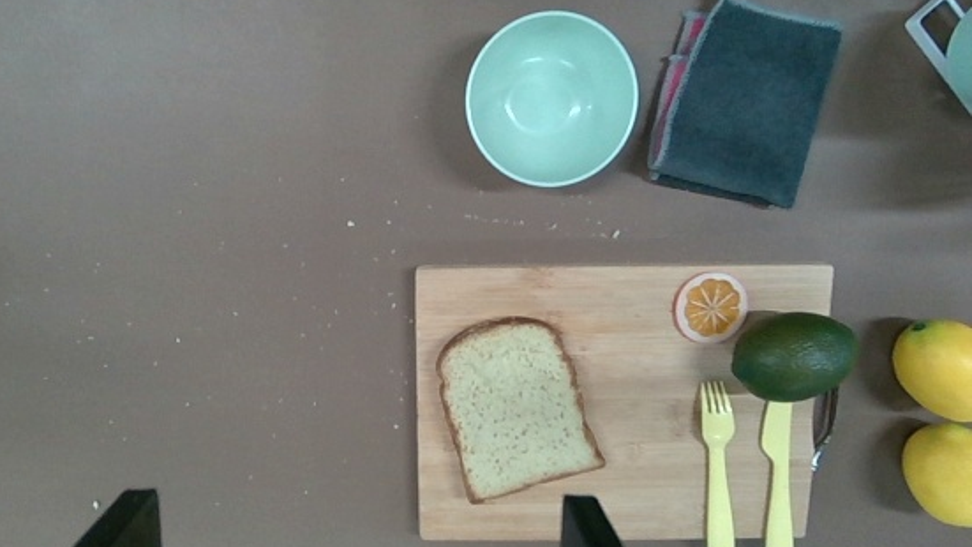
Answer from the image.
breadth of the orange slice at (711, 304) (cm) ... 6
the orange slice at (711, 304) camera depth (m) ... 0.53
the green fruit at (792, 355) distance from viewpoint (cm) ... 49
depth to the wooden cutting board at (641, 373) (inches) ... 22
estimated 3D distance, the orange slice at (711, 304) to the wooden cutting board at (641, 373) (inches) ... 3
